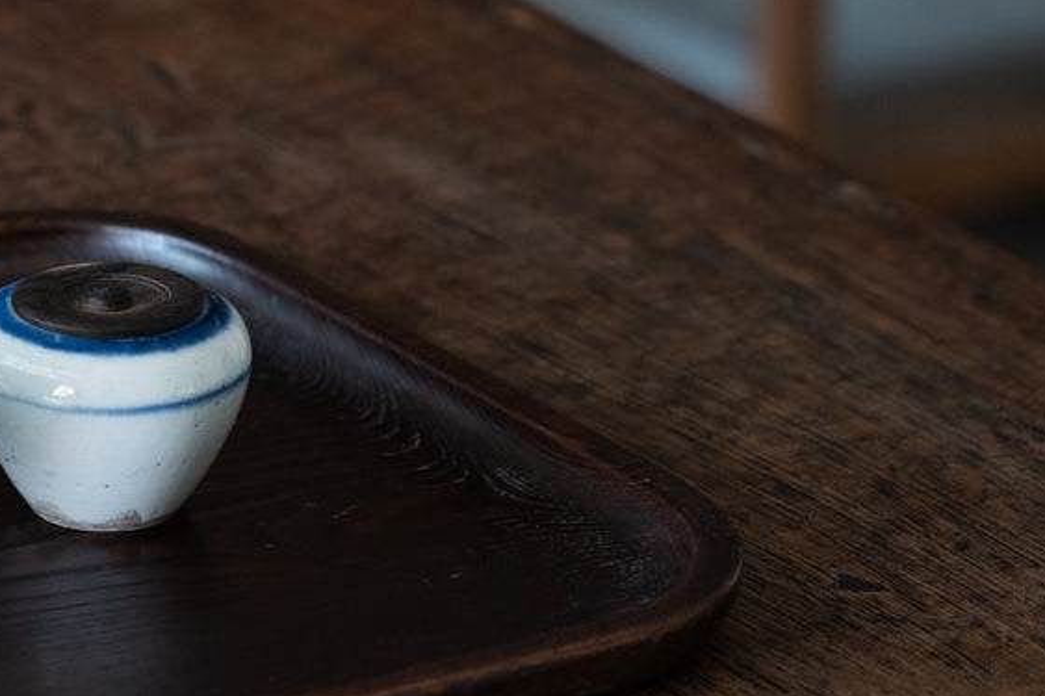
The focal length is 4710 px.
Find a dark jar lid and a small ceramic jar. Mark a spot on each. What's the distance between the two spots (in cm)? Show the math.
Dark jar lid: at (106, 299), depth ≈ 109.1 cm
Small ceramic jar: at (106, 388), depth ≈ 106.9 cm
Offset across the image ≈ 2.1 cm
Depth offset = 109.1 − 106.9 = 2.2 cm
Straight-line distance = √(offset across the image² + depth offset²) = √(2.1² + 2.2²) = 3.0 cm
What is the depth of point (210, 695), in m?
1.039
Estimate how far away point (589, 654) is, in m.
1.043
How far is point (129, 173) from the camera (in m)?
1.380
